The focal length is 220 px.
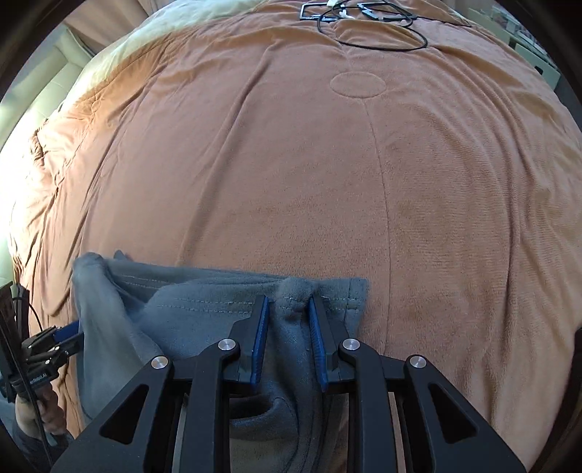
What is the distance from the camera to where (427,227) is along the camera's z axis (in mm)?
115

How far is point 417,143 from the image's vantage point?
0.424ft

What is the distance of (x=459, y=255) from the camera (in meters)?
0.104

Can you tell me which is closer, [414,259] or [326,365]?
[326,365]

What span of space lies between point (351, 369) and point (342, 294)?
0.152ft

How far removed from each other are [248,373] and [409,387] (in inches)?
2.05

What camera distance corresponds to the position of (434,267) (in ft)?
0.350

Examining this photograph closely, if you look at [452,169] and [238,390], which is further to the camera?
[452,169]

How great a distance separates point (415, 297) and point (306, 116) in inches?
5.91

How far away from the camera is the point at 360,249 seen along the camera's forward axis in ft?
0.409

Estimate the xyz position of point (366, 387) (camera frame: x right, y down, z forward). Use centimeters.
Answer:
(2.3, 4.2, 5.5)

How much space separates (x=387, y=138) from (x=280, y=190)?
84 mm

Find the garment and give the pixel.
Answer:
[204, 313]

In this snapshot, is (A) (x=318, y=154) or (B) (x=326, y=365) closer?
(B) (x=326, y=365)

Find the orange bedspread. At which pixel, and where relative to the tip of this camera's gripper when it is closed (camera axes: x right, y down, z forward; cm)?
[327,163], offset (2.5, -8.9, 1.7)

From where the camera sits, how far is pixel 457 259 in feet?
0.340

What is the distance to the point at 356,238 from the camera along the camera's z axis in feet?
0.416

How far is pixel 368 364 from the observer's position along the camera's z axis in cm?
6.4

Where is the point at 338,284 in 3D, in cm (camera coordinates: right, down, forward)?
(2.5, 2.1, 11.1)
